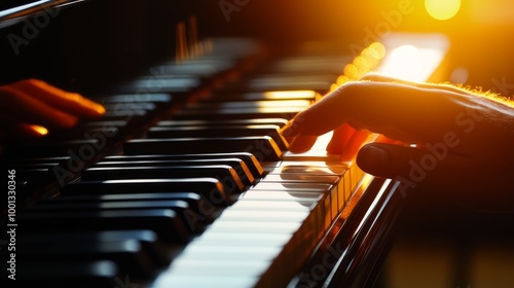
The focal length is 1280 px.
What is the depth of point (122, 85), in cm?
81.4
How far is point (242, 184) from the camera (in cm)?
70.1
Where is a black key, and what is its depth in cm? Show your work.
Pixel: (161, 196)
Edges: (40, 201), (217, 207)
Apparent span = sqrt((217 - 40)^2 + (207 - 201)^2) = 177 px
Actual span ≈ 9.0 cm
Distance = focal length * actual span / apparent span = 1280 * 9.0 / 177 = 65.1 cm
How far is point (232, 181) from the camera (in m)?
0.697
